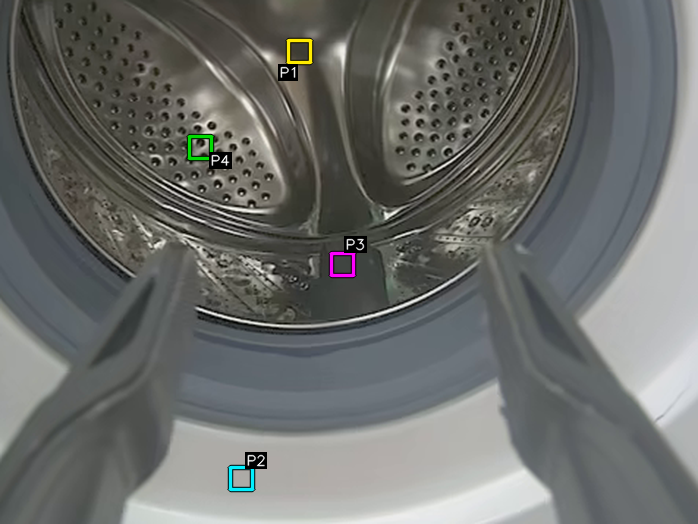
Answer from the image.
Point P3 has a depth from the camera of 75 centimeters.
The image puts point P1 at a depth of 68 centimeters.
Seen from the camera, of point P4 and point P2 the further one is point P4.
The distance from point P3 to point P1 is 22 centimeters.
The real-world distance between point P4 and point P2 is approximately 40 centimeters.
